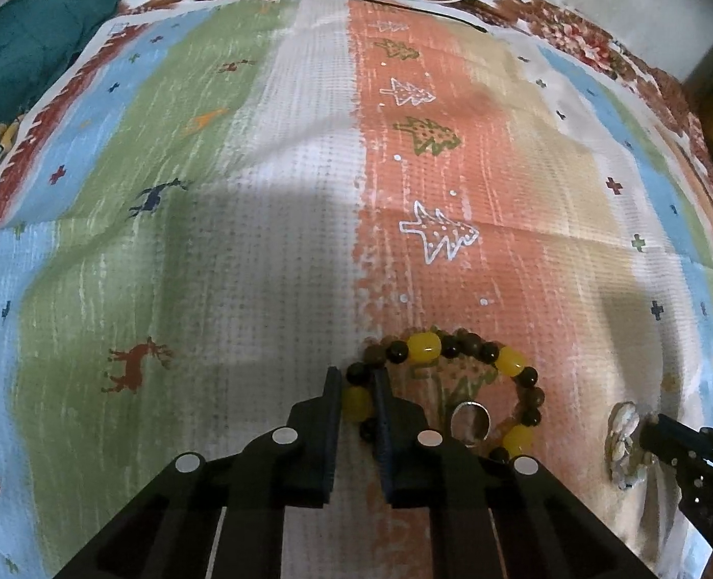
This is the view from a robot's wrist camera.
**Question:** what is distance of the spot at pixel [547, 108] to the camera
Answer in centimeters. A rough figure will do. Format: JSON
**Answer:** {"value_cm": 24}

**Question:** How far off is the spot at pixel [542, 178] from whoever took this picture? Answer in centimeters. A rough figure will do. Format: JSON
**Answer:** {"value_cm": 18}

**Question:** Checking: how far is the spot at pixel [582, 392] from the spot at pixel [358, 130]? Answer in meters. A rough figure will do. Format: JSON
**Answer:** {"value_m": 0.19}

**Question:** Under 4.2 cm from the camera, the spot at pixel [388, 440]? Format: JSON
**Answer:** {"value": false}

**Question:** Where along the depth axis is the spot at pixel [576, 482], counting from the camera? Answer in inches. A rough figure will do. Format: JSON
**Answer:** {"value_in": 4}

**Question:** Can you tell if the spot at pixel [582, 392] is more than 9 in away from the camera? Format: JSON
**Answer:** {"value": false}

